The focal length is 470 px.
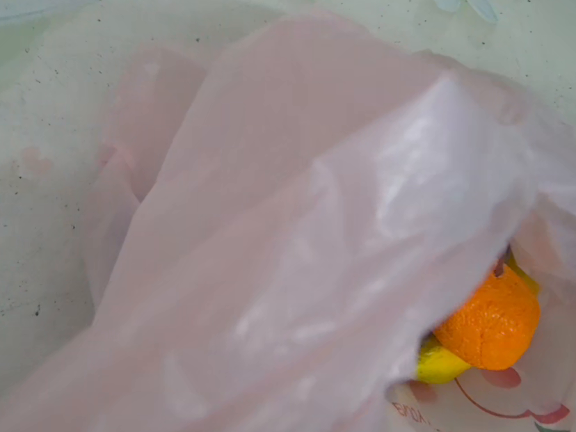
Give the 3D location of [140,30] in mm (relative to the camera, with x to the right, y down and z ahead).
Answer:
(-91, -107, 270)

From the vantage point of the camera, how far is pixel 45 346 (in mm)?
197

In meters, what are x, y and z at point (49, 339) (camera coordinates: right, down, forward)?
(-0.106, 0.050, 0.199)

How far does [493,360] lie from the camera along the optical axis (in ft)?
0.818

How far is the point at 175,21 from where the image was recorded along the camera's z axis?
0.285 m

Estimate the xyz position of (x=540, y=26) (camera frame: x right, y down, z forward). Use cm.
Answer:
(26.8, -19.5, 53.1)

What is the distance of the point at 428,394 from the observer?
0.266 meters

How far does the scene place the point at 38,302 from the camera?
0.656ft

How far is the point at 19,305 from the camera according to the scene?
196 mm

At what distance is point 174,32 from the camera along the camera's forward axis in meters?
0.282

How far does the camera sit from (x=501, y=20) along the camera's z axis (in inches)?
19.51

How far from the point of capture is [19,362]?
0.625 feet
